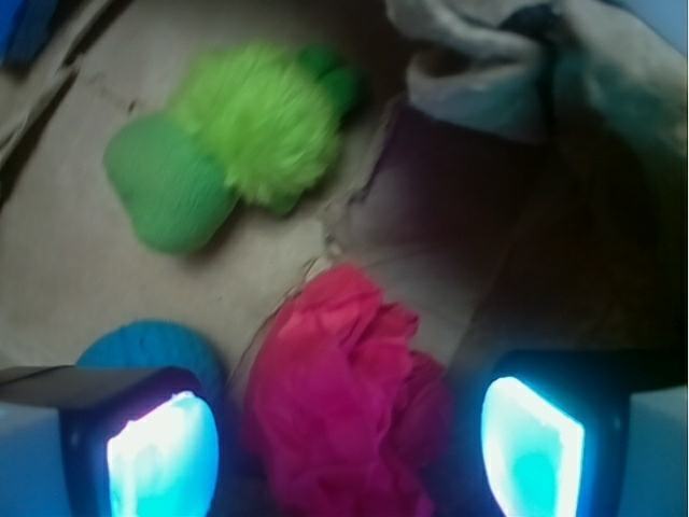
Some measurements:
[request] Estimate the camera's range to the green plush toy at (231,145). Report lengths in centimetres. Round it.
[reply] 8
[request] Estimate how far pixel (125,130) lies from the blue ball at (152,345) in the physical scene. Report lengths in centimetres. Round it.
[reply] 6
